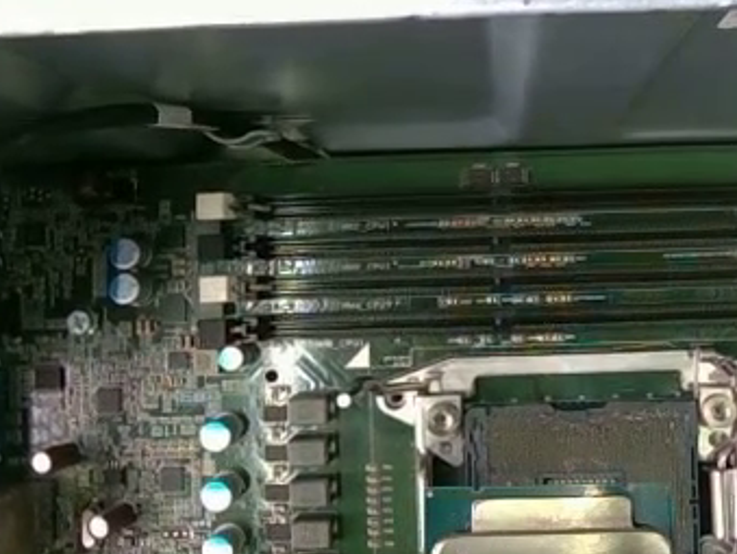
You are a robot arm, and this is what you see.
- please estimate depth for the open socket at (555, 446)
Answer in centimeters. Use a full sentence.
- The photo places the open socket at (555, 446) at a depth of 21.6cm.
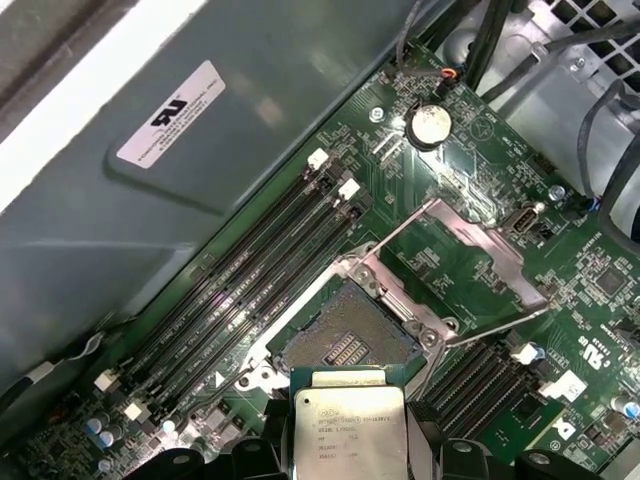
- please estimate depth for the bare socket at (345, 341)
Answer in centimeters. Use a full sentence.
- The photo places the bare socket at (345, 341) at a depth of 20.1cm.
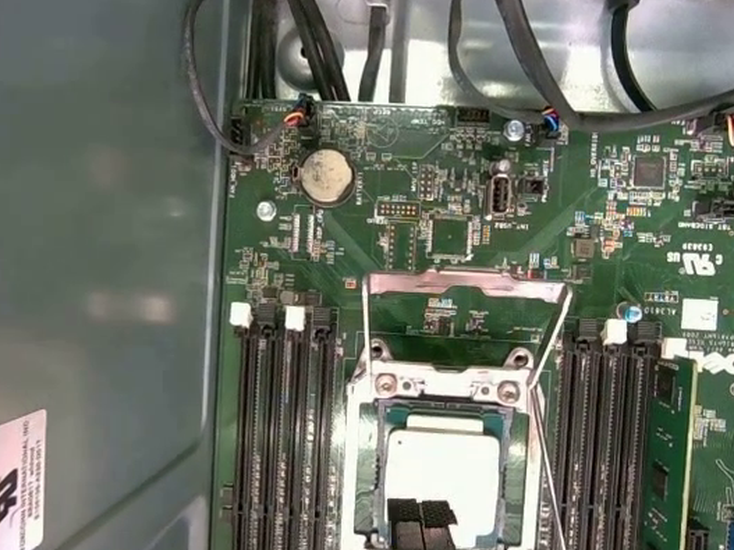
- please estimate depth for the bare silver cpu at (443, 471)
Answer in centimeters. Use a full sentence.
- The photo places the bare silver cpu at (443, 471) at a depth of 20.4cm.
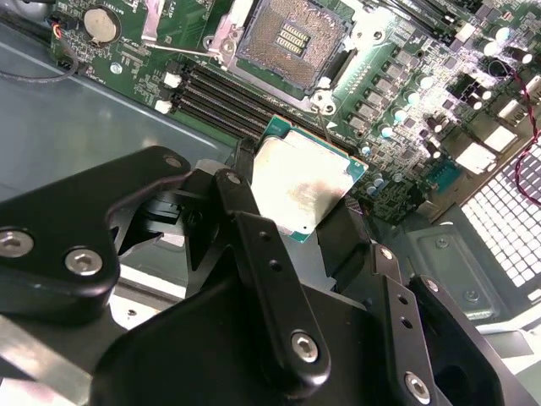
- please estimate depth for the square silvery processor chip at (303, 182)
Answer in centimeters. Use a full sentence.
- The photo places the square silvery processor chip at (303, 182) at a depth of 14.6cm.
